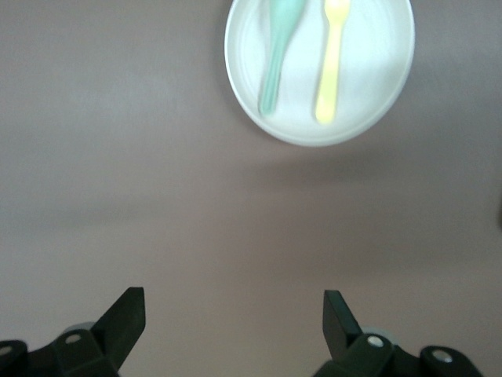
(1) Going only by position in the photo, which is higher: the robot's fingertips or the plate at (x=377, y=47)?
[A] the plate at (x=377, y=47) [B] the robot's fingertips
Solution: A
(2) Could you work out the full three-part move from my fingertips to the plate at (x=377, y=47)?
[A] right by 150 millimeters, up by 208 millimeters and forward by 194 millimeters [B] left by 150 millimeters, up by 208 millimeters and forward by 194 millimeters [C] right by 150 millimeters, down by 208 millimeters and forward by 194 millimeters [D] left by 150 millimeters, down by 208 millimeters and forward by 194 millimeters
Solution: A
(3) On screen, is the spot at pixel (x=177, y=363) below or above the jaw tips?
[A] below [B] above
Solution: A
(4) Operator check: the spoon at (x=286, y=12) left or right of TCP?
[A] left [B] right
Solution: B
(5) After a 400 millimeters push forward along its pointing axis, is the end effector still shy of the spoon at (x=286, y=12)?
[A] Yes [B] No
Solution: B
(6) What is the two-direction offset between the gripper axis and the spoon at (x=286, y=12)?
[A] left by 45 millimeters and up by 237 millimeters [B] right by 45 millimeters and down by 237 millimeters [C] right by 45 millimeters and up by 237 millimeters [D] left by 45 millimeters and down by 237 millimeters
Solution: C
